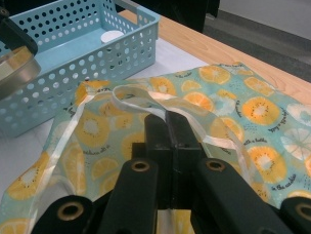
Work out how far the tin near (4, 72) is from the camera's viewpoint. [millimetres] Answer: 171 millimetres
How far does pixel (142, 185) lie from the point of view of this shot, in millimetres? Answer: 63 millimetres
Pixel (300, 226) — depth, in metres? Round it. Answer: 0.05 metres
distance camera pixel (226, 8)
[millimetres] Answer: 1764 millimetres
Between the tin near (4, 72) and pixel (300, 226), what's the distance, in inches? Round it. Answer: 8 inches
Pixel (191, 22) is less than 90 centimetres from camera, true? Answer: no
